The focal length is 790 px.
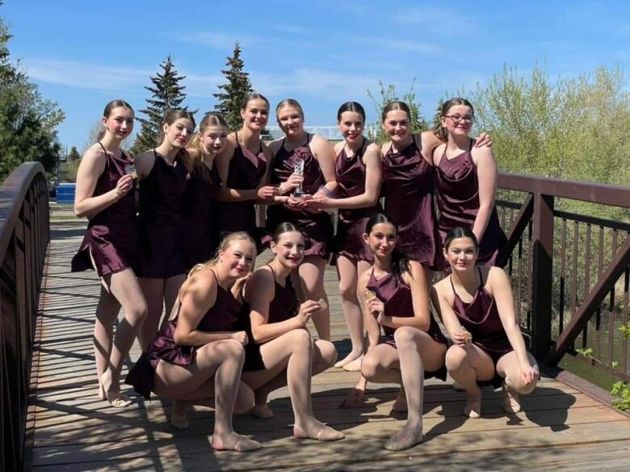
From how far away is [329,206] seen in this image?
4344mm

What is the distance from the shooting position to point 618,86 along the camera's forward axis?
24.1 metres

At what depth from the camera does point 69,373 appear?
4.65 meters

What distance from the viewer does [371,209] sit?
4.44 meters

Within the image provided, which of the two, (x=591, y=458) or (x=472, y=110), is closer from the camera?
(x=591, y=458)

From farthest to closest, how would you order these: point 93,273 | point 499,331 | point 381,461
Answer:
1. point 93,273
2. point 499,331
3. point 381,461

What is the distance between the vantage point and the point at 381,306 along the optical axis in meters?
3.64

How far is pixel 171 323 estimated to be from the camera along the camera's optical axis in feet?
11.6

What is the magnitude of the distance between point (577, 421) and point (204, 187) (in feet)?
7.11

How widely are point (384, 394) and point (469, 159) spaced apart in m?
1.30

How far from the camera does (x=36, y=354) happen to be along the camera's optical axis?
5.15m

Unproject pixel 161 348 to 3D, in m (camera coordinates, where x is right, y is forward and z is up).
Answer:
(-0.68, 3.51, -0.50)

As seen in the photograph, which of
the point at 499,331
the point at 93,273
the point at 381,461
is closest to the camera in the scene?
the point at 381,461

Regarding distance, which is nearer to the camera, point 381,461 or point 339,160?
point 381,461

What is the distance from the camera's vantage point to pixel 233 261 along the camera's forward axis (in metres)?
3.46

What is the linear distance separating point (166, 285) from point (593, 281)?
10954 millimetres

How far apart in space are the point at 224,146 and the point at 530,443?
212cm

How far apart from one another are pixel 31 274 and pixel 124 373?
1.33 m

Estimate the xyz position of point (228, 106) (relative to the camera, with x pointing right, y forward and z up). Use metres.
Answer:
(-5.52, 51.00, 8.35)

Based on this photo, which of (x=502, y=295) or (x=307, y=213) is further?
(x=307, y=213)

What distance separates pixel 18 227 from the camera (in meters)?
4.21

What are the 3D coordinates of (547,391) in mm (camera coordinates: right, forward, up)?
(1239, 4238, -832)

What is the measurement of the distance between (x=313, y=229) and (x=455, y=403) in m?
1.23
